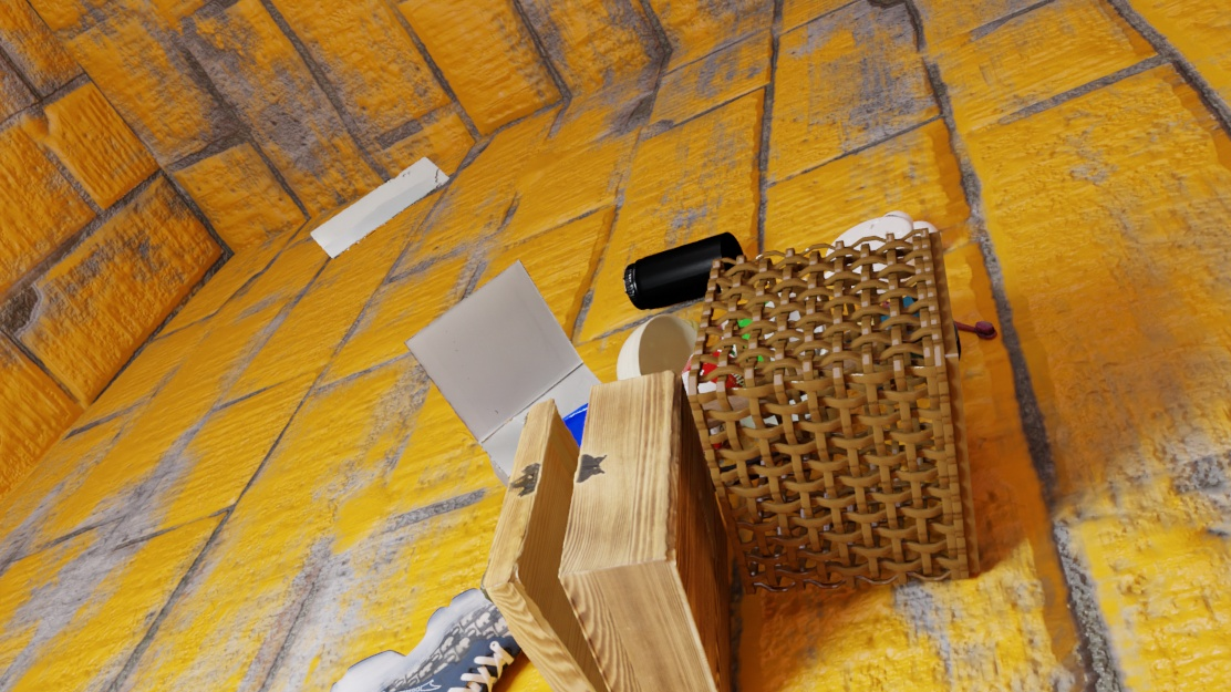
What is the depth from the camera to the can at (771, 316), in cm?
126.2
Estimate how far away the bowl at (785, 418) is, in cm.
118.0
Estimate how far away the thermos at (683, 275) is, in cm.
159.8
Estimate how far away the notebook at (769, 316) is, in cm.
140.0
